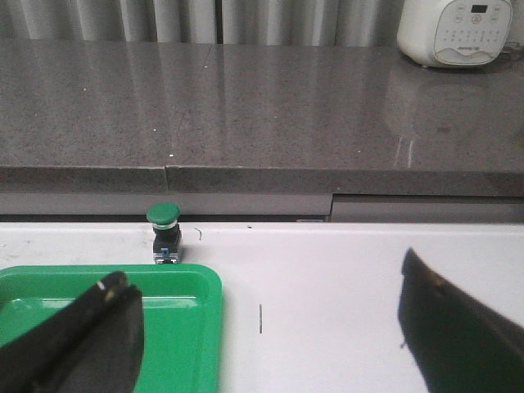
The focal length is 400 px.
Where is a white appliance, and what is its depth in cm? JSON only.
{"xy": [458, 31], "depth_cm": 82.4}
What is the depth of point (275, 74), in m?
0.846
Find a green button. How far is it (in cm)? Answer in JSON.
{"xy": [164, 232], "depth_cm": 47.3}
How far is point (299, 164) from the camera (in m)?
0.537
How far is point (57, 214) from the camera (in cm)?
58.0
